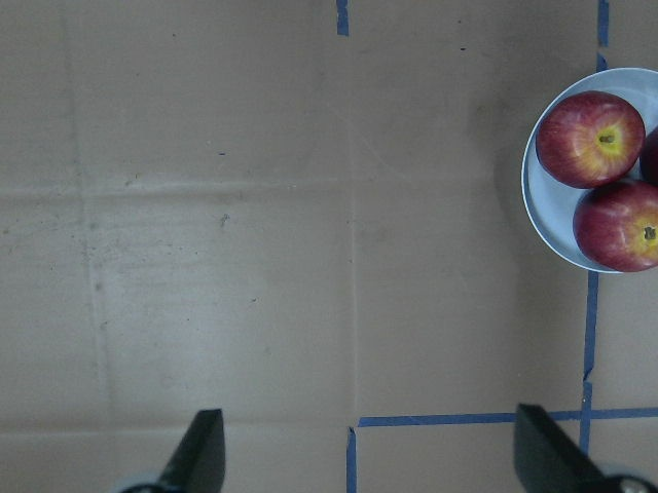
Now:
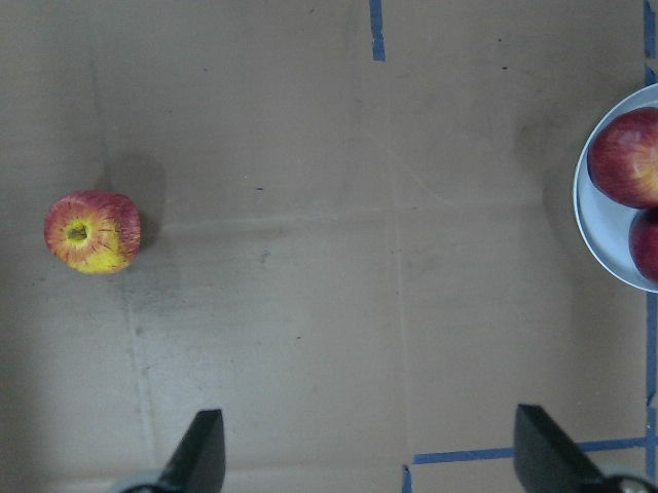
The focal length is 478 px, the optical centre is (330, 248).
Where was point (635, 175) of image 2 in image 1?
[574, 153]
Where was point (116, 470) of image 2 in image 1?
[72, 422]
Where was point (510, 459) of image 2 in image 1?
[452, 427]
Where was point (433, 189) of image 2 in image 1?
[389, 162]
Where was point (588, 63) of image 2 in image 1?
[542, 48]
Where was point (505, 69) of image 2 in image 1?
[463, 50]
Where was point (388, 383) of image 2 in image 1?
[338, 348]
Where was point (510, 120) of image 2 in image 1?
[465, 99]
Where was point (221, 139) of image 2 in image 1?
[186, 103]
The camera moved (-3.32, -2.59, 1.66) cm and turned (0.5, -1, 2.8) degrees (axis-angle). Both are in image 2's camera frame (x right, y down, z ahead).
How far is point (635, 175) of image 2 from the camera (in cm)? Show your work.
Same point in image 1: (574, 153)
Lens distortion: small
Without the rotation = (574, 153) rotated by (-0.5, 1, -2.8) degrees = (579, 144)
Shift in x = 579 - 635 = -56 px
Pixels from centre = 579 - 330 = 249 px
Depth = (focal length * move right - pixels from centre * move ahead) / shift = (478 * (-3.32) - 249 * 1.66) / (-56) = (-1586.96 - 413.34) / (-56) = -2000.3 / (-56) = 35.7 cm
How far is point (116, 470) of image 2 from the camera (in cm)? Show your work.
Same point in image 1: (72, 422)
Lens distortion: small
Without the rotation = (72, 422) rotated by (-0.5, 1, -2.8) degrees = (91, 437)
Shift in y = 437 - 470 = -33 px
Pixels from centre = 437 - 248 = 189 px
Depth = (focal length * move down - pixels from centre * move ahead) / shift = (478 * (-2.59) - 189 * 1.66) / (-33) = (-1238.02 - 313.74) / (-33) = -1551.76 / (-33) = 47.0 cm
